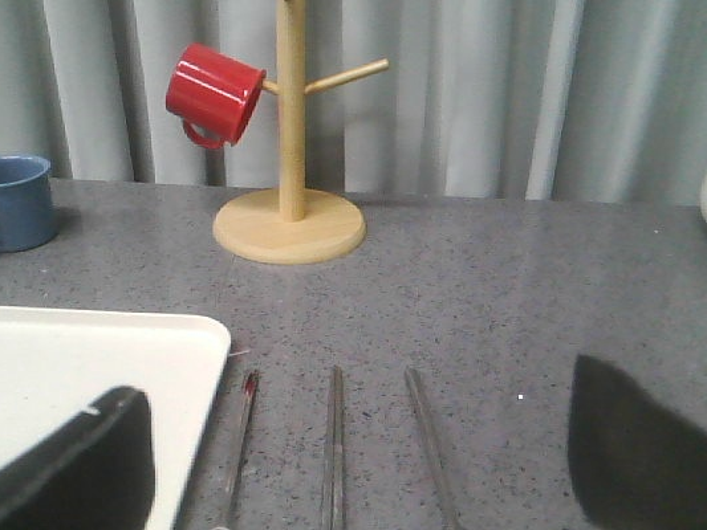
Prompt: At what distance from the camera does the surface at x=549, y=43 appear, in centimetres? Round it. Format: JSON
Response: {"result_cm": 65}

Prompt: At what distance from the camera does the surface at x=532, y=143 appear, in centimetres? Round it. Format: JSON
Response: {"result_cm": 71}

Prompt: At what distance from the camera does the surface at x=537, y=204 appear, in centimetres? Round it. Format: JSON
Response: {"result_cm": 72}

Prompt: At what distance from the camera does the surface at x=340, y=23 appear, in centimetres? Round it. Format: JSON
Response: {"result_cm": 65}

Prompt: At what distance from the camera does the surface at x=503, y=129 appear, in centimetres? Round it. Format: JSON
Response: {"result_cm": 70}

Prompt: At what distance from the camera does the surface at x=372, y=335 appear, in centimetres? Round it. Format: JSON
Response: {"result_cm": 49}

